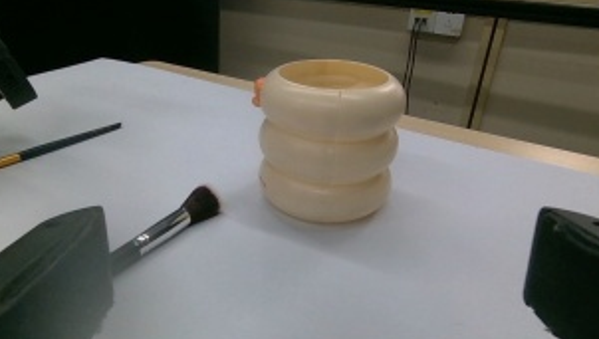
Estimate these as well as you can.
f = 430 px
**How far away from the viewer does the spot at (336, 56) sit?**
165 cm.

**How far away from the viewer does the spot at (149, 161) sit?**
39 cm.

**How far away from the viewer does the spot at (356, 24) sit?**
157 cm.

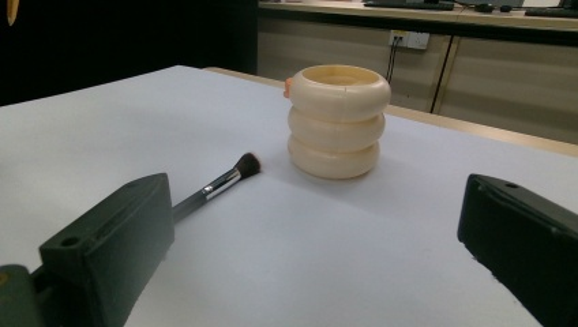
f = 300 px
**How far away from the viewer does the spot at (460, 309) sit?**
19 cm.

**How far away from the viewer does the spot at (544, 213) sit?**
6 cm.

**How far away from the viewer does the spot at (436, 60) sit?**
137 cm.

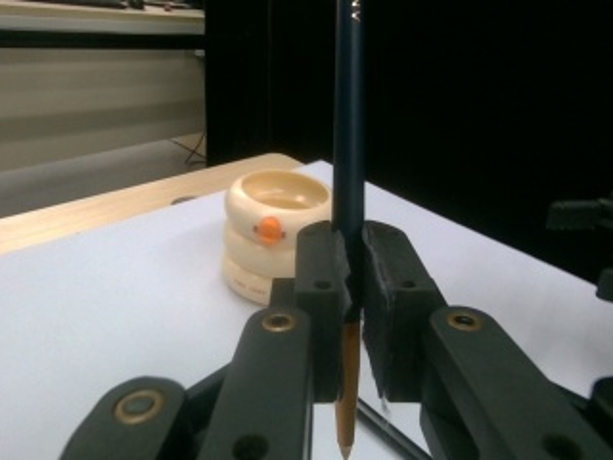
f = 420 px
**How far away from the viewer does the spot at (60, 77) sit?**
138 cm.

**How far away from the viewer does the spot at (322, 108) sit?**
137 cm.

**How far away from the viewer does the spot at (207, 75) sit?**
139 cm.

